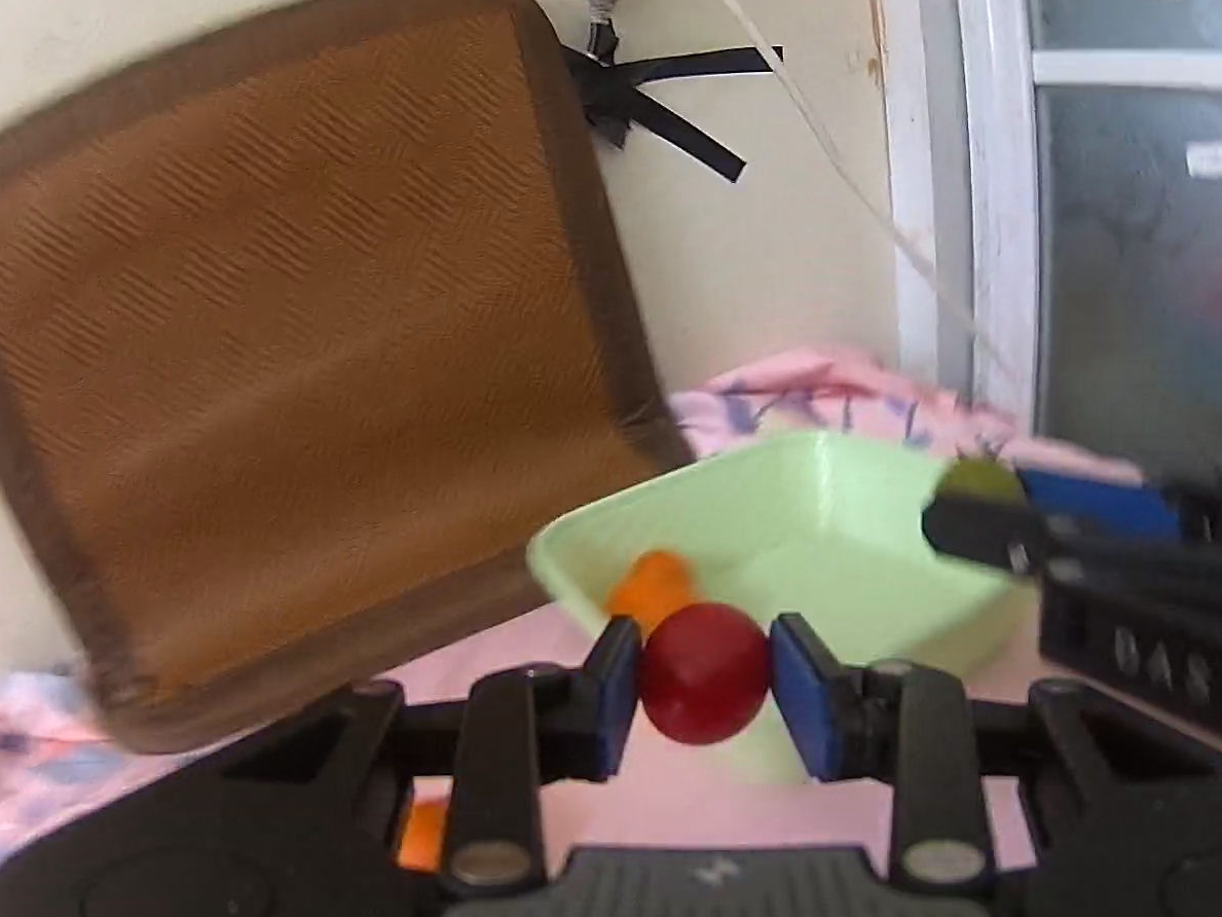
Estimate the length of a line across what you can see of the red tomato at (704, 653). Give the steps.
Real span ≈ 2.7 cm
Opposite edges: (704, 602), (704, 743)
Span in the image = 743 − 602 = 141 px
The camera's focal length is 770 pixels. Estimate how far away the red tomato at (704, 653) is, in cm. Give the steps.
Distance = focal length × real span ÷ span in the image = 770 × 2.7 ÷ 141 = 14.7 cm
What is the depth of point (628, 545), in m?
0.350
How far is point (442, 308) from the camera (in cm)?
39.2
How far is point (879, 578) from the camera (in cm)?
35.3
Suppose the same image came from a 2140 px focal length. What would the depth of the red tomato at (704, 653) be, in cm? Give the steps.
Distance = focal length × real span ÷ span in the image = 2140 × 2.7 ÷ 141 = 41.0 cm
